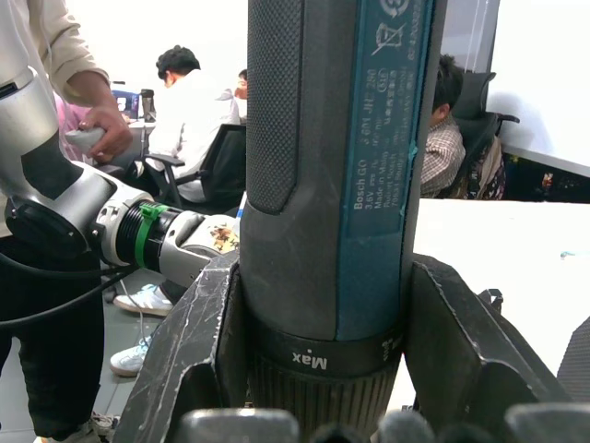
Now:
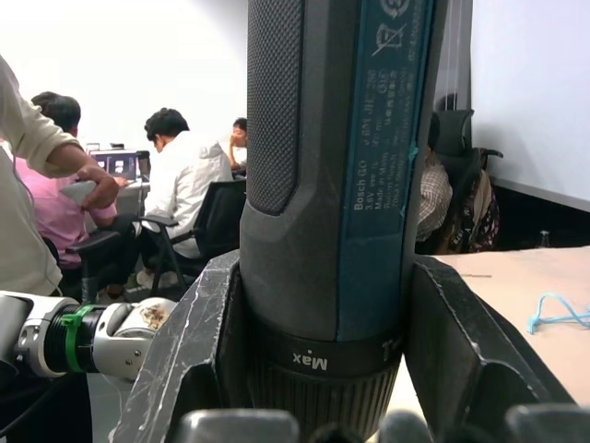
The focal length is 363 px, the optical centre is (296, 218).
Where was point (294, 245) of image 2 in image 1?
moved
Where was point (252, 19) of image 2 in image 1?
on the gripper
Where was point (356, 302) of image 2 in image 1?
on the gripper
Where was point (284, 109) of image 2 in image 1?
on the gripper
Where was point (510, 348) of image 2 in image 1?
on the gripper
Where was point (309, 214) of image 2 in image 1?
moved
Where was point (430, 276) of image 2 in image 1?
on the gripper
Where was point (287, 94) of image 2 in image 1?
on the gripper
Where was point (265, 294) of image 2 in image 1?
on the gripper
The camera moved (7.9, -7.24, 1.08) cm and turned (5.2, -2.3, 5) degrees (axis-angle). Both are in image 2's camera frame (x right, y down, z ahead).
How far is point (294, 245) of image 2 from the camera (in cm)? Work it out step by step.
Match in image 1: it moved, so can't triangulate
Estimated depth ≈ 6.5 cm
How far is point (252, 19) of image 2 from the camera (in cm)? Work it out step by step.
Match in image 1: it moves with the camera, so can't triangulate
Estimated depth ≈ 6.5 cm
